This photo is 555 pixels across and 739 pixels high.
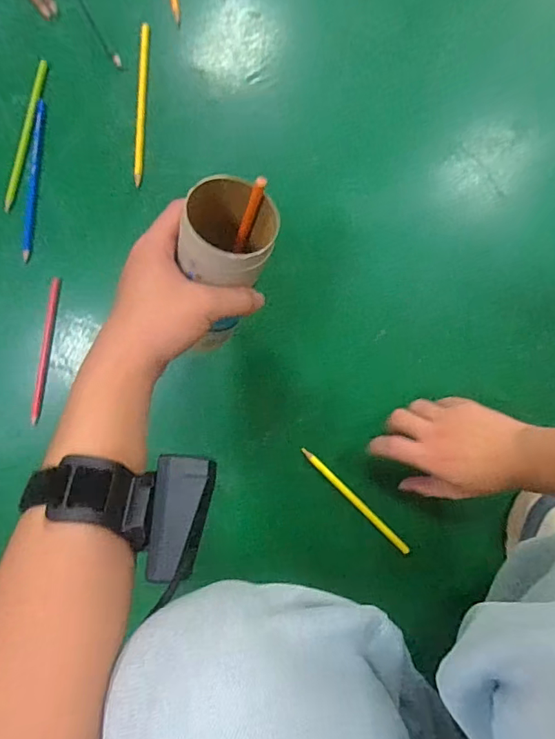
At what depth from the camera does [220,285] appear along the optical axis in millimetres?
339

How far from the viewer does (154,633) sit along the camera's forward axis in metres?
0.242

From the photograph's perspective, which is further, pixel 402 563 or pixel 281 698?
pixel 402 563

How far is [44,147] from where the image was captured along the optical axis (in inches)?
20.55

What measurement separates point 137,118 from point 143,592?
1.535 ft

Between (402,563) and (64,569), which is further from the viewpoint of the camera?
(402,563)

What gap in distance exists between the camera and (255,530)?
547 millimetres

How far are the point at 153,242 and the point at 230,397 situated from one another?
25.4 centimetres

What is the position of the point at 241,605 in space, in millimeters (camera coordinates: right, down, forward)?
(-18, 117, 240)

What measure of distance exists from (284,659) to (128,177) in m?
0.484

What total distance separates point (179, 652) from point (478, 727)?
0.476 feet

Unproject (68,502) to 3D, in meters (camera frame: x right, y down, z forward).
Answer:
(-0.109, 0.069, 0.252)

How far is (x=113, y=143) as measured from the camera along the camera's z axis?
52.0 cm

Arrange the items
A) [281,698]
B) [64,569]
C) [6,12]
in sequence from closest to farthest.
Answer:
1. [281,698]
2. [64,569]
3. [6,12]

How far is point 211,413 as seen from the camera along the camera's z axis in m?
0.545

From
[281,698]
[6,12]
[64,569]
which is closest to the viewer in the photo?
[281,698]

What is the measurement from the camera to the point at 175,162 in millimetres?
529

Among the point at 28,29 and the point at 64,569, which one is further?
the point at 28,29

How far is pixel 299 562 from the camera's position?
54.8 centimetres

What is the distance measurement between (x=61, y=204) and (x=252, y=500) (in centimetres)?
39.1

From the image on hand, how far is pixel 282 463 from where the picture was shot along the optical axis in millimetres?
561

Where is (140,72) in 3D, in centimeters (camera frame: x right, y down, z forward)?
(-14.6, -31.7, 51.5)

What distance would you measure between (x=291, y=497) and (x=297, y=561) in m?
0.071
